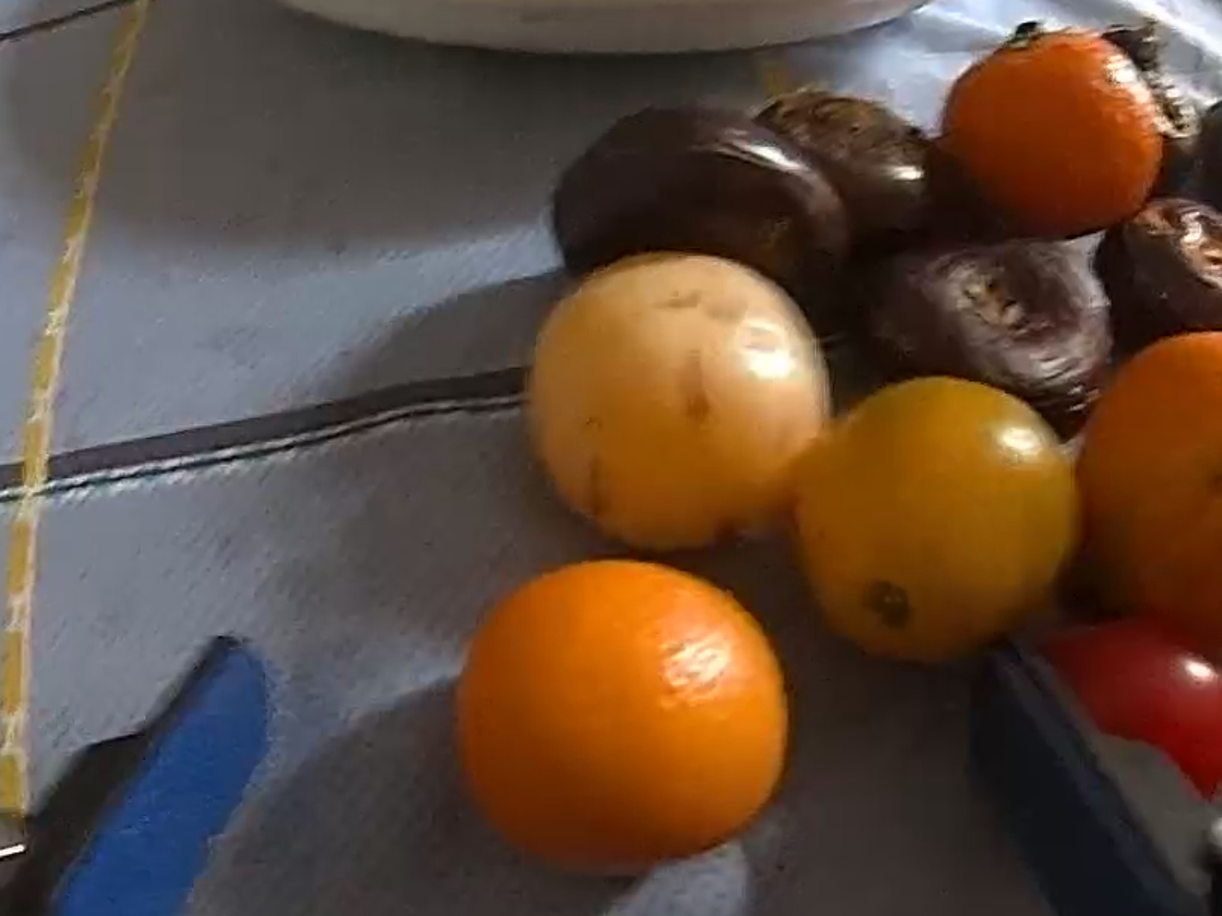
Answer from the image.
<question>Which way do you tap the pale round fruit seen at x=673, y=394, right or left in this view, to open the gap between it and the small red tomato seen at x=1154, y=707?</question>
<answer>left</answer>
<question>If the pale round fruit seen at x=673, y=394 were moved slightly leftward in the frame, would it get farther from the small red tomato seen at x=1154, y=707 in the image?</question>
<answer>yes</answer>
